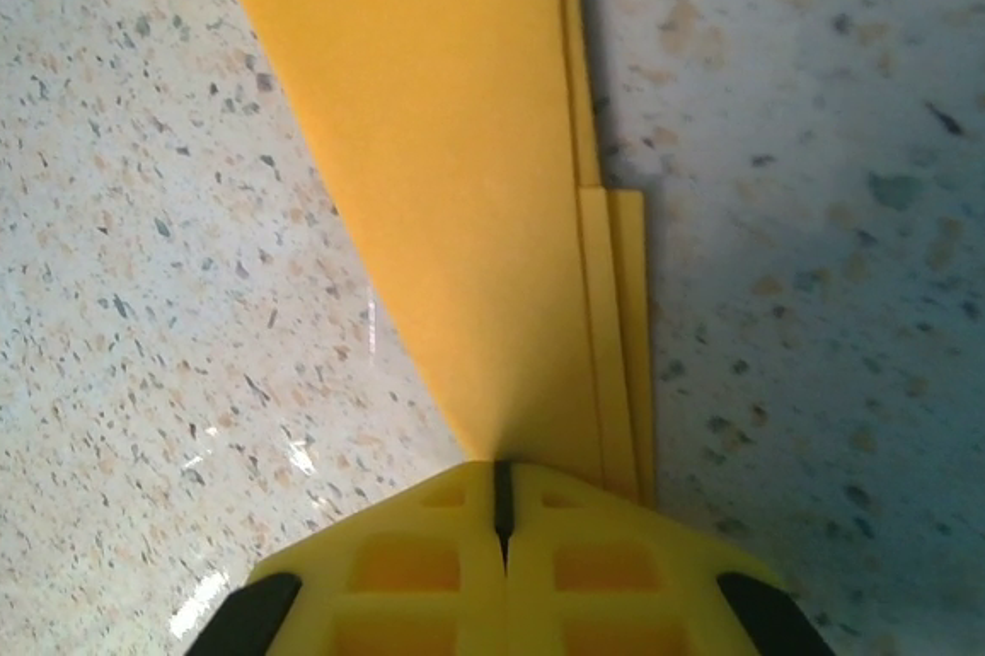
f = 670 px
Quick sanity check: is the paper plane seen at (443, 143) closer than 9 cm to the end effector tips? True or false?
true
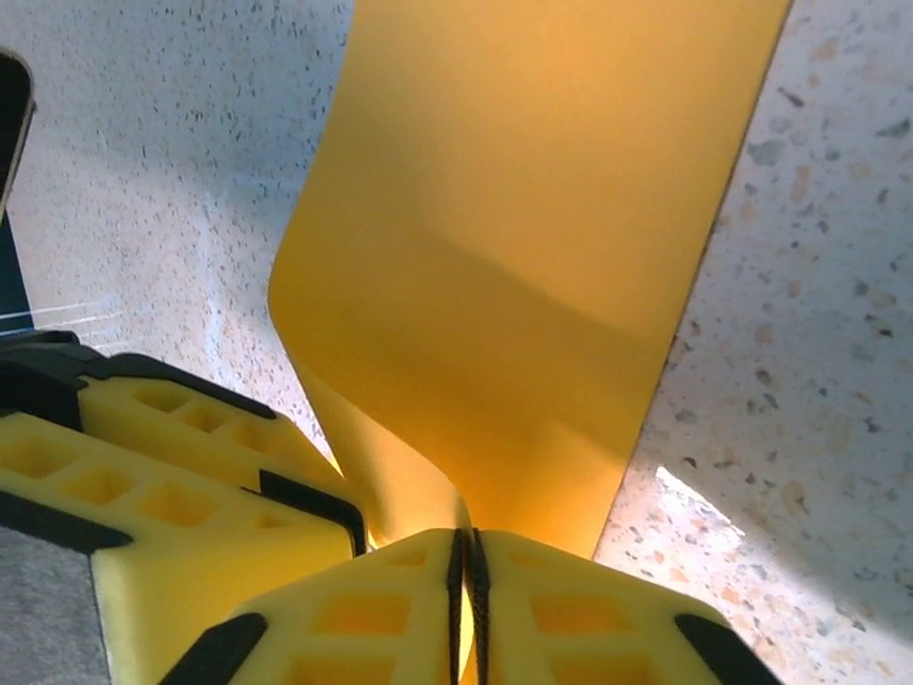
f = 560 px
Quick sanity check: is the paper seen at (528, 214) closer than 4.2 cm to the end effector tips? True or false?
false
